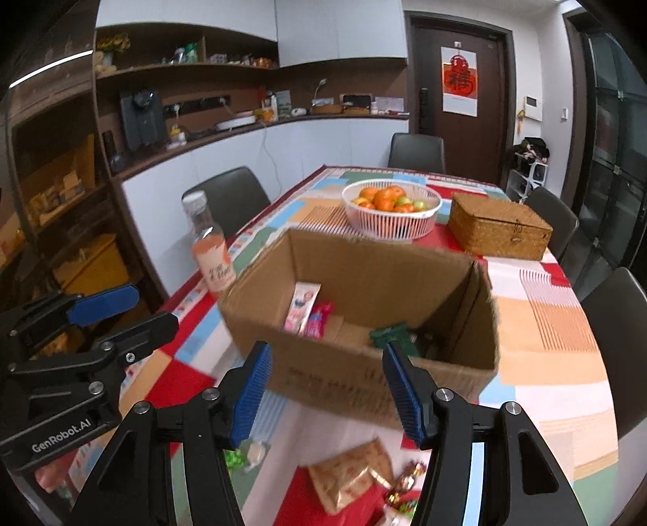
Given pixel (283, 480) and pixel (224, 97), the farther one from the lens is pixel (224, 97).
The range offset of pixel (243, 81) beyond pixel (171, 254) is 0.59 metres.
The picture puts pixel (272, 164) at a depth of 1.55 metres.
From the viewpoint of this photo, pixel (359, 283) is 0.31 metres away.
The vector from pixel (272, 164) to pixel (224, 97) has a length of 0.73 metres.
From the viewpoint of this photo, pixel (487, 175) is 1.92 metres away.
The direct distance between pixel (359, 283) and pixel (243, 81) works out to 2.20 metres.
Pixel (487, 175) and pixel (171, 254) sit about 2.61 metres from each other.
